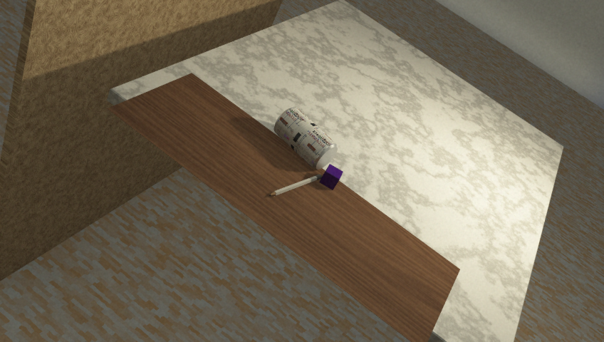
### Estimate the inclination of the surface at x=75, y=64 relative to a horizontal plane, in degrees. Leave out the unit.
90

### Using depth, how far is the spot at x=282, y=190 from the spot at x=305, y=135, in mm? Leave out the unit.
138

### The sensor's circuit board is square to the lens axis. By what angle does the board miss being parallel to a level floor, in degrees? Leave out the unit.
55

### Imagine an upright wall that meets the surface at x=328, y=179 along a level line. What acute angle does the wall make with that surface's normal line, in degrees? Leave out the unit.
90

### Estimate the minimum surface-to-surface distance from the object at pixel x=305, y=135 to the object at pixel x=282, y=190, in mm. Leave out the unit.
12

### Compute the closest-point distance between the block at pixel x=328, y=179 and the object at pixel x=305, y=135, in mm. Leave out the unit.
12

